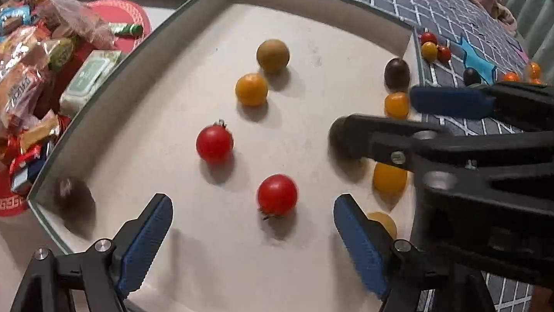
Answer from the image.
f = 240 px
For the brown-green fruit, the width is 27 mm.
The width of the red tomato is 22 mm.
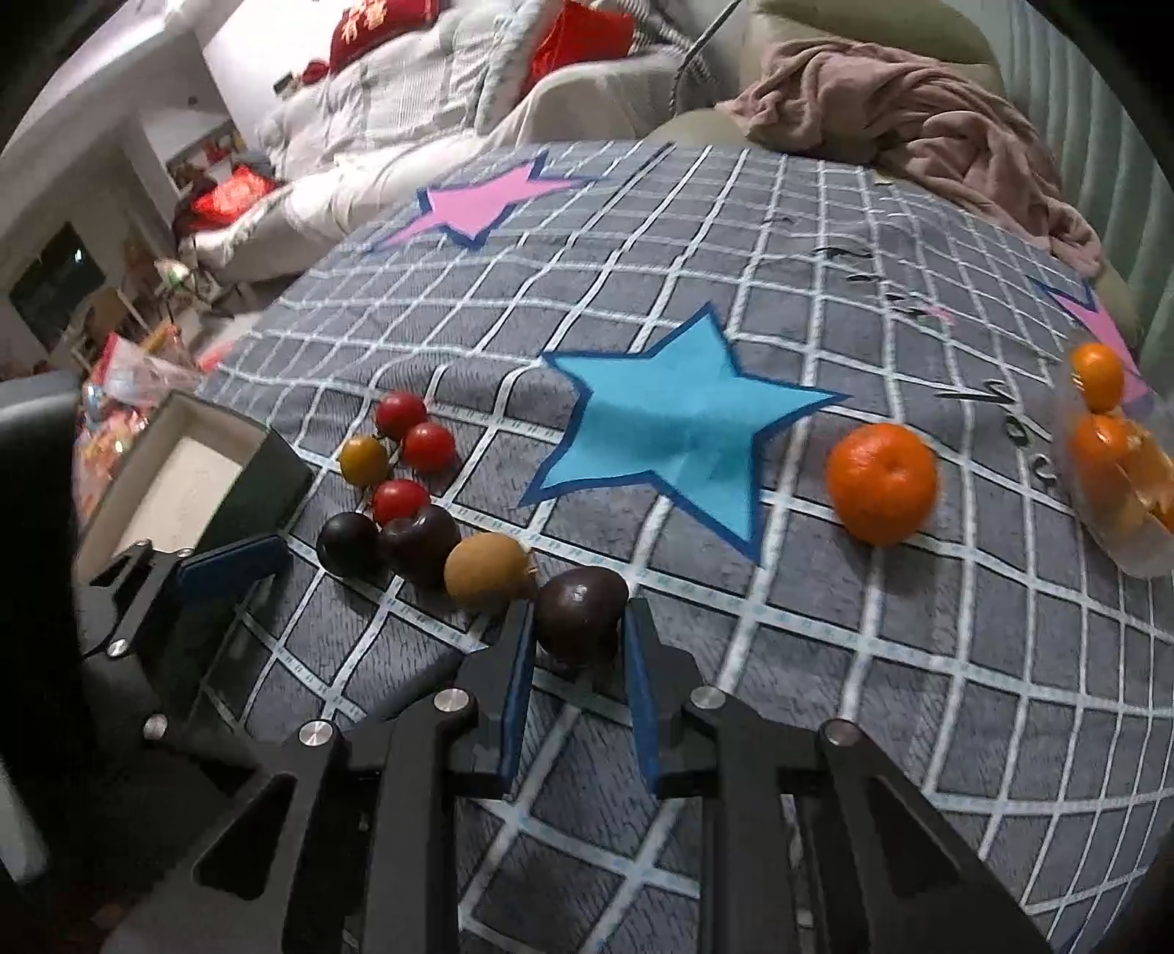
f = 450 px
For the tan fruit at (489, 571), the width is 29 mm.
